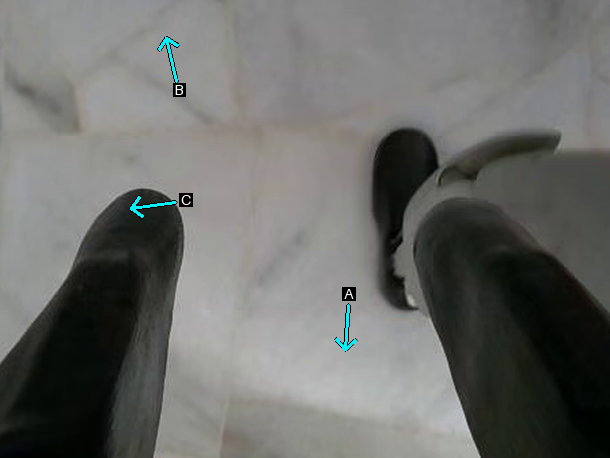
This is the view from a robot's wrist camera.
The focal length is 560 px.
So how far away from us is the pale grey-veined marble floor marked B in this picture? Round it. 63 centimeters
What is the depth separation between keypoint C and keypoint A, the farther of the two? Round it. 56 centimeters
